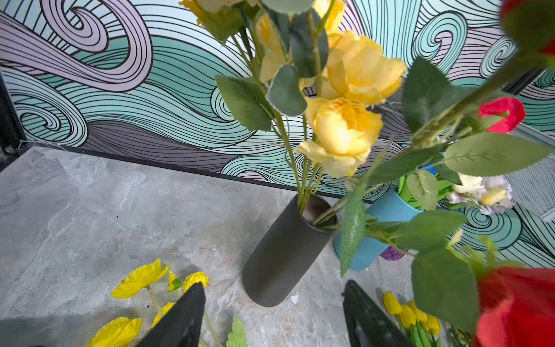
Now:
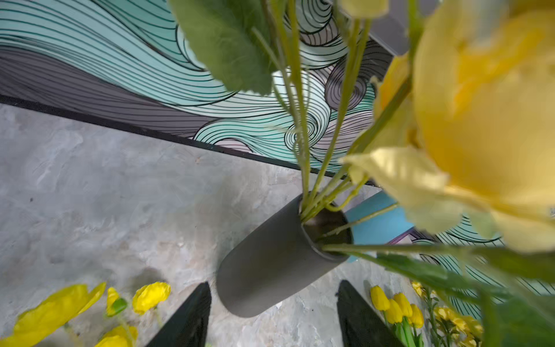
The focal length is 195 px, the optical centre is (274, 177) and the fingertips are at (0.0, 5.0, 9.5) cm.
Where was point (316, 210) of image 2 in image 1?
[305, 199]
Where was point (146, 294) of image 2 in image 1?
[193, 279]
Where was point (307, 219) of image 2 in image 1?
[300, 207]
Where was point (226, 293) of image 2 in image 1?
[249, 286]
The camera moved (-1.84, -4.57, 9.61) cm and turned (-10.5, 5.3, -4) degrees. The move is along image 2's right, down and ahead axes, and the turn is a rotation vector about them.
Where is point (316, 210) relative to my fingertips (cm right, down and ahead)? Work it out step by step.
Same point in image 1: (305, 199)
Lens distortion: small
Corrected for the turn = (305, 199) rotated by (10.5, -5.3, 4) degrees = (286, 165)
Shift in y = 165 − 210 = -45 px
Pixels from centre = 165 − 177 = -12 px
Depth = (focal length × move down − pixels from centre × move ahead) ÷ shift = (195 × (-4.57) − (-12) × 9.61) ÷ (-45) = (-891.15 − (-115.32)) ÷ (-45) = -775.83 ÷ (-45) = 17.2 cm
Right of the camera = (x − centre x) × depth ÷ focal length = (316 − 274) × 17.2 ÷ 195 = 3.7 cm
Down from the camera = (y − centre y) × depth ÷ focal length = (210 − 177) × 17.2 ÷ 195 = 2.9 cm
Offset = (right, down, depth) − fingertips = (3.7, 2.9, 17.2) − (0.0, 5.0, 9.5) = (3.7, -2.1, 7.7) cm
Between the fingers? no
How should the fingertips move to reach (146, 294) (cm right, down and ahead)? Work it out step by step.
Same point in image 1: (193, 279)
Lens distortion: small
Corrected for the turn = (193, 279) rotated by (10.5, -5.3, 4) degrees = (172, 234)
Shift in y = 234 − 294 = -60 px
Pixels from centre = 234 − 177 = 57 px
Depth = (focal length × move down − pixels from centre × move ahead) ÷ shift = (195 × (-4.57) − 57 × 9.61) ÷ (-60) = (-891.15 − 547.77) ÷ (-60) = -1438.92 ÷ (-60) = 24.0 cm
Right of the camera ≈ -15.7 cm
Down from the camera ≈ 13.5 cm
Offset = (right, down, depth) − fingertips = (-15.7, 13.5, 24.0) − (0.0, 5.0, 9.5) = (-15.7, 8.5, 14.5) cm
Between the fingers? no
